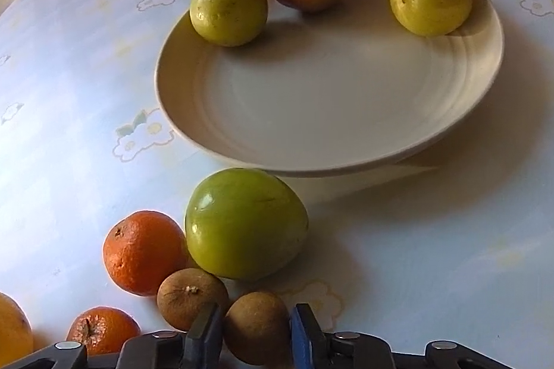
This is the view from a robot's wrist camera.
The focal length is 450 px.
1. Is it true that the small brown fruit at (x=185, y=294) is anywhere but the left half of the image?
No
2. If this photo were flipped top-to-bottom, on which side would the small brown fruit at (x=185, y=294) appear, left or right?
Left
